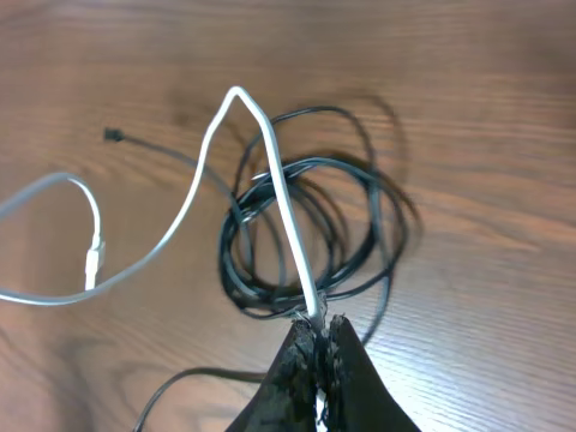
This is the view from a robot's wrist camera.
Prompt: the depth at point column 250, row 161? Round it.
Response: 15 in

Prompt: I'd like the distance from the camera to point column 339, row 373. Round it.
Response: 3 in

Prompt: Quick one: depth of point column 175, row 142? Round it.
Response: 17 in

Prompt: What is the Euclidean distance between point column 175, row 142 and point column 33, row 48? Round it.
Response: 14 in

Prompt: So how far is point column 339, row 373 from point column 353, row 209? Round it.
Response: 10 in

